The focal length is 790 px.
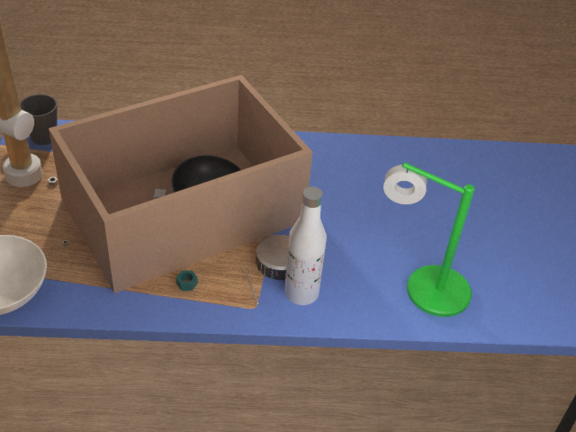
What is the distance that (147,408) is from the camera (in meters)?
1.939

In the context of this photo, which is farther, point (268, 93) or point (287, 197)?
point (268, 93)

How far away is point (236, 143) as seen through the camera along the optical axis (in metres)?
1.628

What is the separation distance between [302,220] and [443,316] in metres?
0.310

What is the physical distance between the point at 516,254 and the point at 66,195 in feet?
2.733

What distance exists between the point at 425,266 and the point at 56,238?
0.662 m

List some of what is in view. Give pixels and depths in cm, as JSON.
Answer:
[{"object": "bottle", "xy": [306, 251], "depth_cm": 125.9}, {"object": "can", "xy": [273, 256], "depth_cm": 137.8}, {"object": "cup", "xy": [41, 115], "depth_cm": 154.9}]

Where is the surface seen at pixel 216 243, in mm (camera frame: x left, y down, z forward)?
(126, 48, 1400)

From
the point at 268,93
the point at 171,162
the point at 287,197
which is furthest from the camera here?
the point at 268,93

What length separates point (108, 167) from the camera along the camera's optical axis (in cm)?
149.1

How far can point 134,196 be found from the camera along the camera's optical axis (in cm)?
151.2

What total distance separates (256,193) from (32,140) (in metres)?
0.532

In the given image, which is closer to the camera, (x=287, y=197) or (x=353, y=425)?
(x=287, y=197)

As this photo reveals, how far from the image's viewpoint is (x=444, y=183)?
3.987ft

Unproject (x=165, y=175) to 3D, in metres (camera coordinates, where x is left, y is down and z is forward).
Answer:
(0.241, -0.081, 1.561)

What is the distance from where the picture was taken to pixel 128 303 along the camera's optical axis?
1.330 meters

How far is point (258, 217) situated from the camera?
141.5 cm

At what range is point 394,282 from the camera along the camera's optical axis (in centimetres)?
140.1
